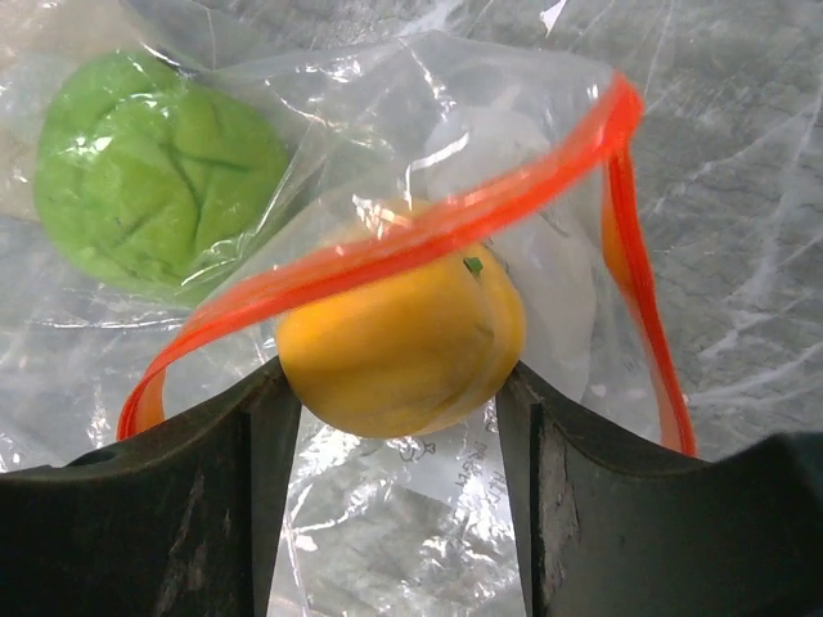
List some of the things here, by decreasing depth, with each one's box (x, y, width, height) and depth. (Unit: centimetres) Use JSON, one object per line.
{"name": "clear plastic zip bag", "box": [118, 33, 576, 581], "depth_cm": 16.3}
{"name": "green toy lettuce", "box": [35, 53, 253, 250], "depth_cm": 13.2}

